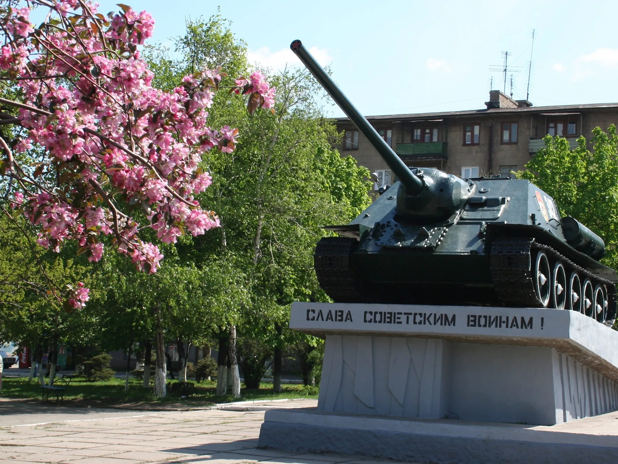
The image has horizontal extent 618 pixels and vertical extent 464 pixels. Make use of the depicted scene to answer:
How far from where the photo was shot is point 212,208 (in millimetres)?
21380

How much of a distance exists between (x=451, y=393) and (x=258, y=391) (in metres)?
18.6

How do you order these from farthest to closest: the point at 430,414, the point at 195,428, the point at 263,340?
the point at 263,340 → the point at 195,428 → the point at 430,414

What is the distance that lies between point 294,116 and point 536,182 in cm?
958

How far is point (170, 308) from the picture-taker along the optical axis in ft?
69.6

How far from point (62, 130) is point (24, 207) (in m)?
1.48

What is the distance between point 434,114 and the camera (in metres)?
46.1

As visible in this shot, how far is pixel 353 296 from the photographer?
1048cm

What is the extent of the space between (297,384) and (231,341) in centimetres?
1256

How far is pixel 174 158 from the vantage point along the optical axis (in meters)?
6.74

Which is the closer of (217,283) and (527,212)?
(527,212)

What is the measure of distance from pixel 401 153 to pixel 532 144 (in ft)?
23.1

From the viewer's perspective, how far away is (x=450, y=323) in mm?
9054

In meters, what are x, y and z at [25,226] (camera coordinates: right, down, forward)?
(-6.10, -0.13, 18.49)

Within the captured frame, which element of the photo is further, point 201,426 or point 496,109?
point 496,109

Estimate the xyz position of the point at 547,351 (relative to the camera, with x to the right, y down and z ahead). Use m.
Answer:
(2.62, 1.31, 9.21)

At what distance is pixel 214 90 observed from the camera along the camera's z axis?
6.99 m

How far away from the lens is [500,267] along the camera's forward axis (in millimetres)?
9096

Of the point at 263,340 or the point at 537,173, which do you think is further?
the point at 537,173

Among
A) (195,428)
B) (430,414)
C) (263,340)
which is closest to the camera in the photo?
(430,414)

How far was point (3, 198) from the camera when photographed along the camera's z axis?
7.20m

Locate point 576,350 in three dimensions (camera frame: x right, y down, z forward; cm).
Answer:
(304, 135, 954)

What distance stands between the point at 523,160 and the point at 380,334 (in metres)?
36.2
